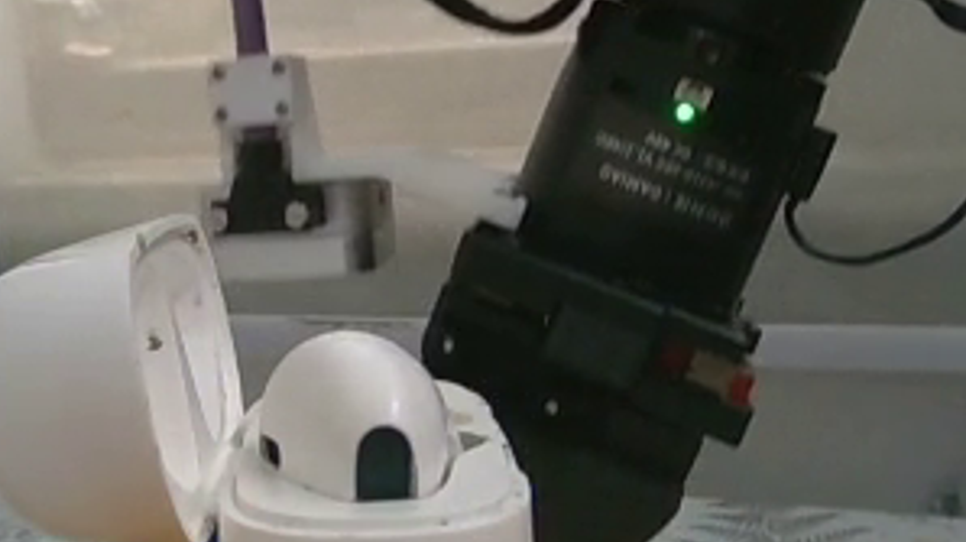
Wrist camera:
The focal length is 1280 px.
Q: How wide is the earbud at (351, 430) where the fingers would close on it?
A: 0.5 in.
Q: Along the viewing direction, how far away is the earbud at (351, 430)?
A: 3.1 in.
